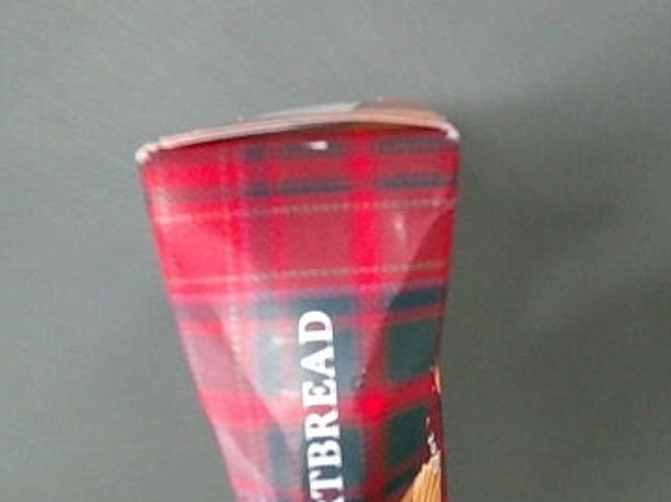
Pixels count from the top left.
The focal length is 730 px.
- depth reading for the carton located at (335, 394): 9.1 centimeters
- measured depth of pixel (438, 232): 9.2 centimeters
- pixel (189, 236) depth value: 9.3 centimeters
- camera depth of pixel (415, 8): 22.5 centimeters
